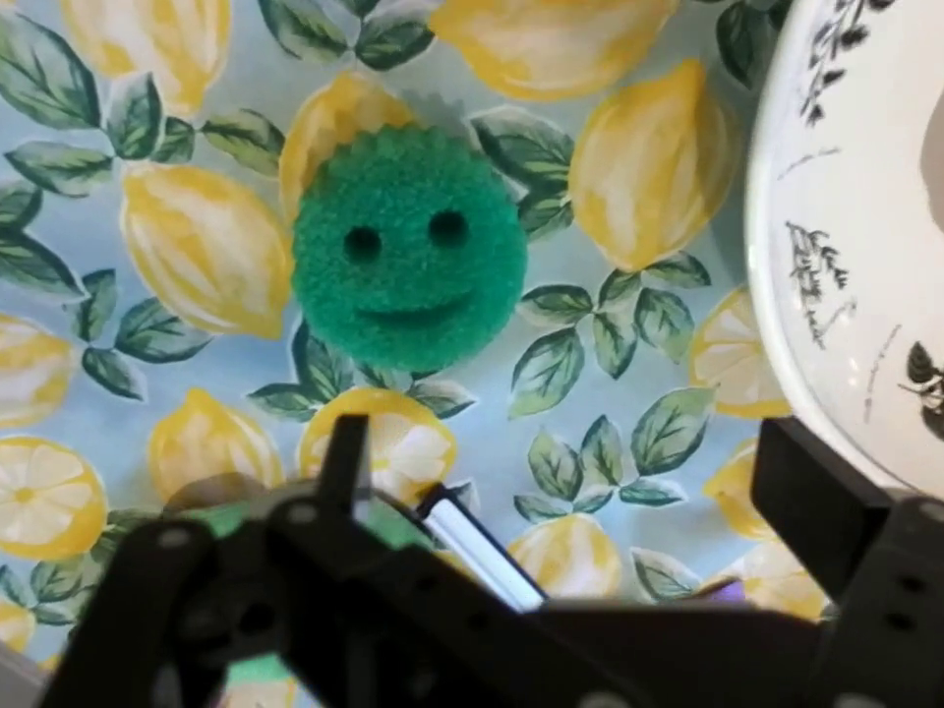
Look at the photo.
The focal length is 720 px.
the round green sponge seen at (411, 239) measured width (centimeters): 9.1
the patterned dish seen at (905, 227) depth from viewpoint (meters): 0.305
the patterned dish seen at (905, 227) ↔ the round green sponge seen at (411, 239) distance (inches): 8.2
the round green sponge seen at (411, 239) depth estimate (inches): 11.1
